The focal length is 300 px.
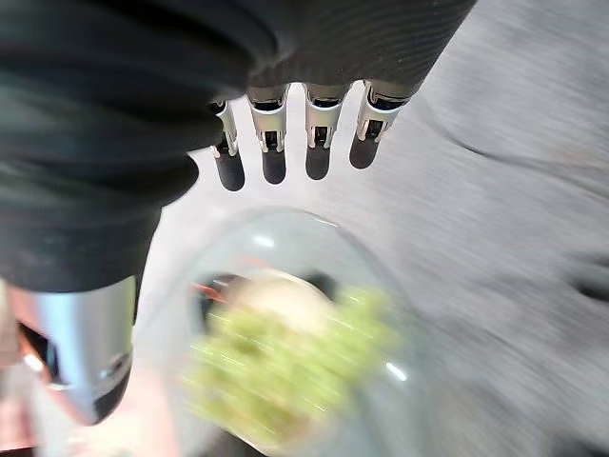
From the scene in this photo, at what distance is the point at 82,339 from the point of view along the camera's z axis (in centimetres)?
7.3

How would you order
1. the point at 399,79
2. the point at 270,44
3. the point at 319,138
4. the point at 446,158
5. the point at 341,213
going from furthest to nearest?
the point at 341,213
the point at 446,158
the point at 319,138
the point at 399,79
the point at 270,44

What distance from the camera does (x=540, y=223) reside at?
54.9 cm

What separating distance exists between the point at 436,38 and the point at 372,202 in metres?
0.688

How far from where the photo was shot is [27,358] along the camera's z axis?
0.077 metres

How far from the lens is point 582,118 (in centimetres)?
53.0

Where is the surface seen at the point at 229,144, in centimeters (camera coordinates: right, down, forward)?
(-3.8, -6.2, 18.9)

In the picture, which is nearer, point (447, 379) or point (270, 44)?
point (270, 44)

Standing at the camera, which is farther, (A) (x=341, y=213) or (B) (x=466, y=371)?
(A) (x=341, y=213)

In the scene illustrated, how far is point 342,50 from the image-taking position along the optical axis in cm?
7.1

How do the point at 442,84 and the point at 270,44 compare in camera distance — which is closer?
the point at 270,44

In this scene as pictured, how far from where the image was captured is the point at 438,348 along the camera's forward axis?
638 mm

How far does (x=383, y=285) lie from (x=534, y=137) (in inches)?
16.04

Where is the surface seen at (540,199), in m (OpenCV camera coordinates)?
(0.455, -0.079, 0.552)

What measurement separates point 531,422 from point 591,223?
36.4 cm

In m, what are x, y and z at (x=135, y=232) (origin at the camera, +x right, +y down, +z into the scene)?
(-0.032, -0.002, 0.061)

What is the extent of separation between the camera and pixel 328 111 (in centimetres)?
16.5

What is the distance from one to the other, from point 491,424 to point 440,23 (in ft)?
2.398

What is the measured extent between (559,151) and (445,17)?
0.665m

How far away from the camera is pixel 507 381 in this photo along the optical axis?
1.848 ft

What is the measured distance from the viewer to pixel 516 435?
550 mm

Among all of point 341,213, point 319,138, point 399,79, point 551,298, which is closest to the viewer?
point 399,79

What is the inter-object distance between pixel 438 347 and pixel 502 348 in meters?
0.114
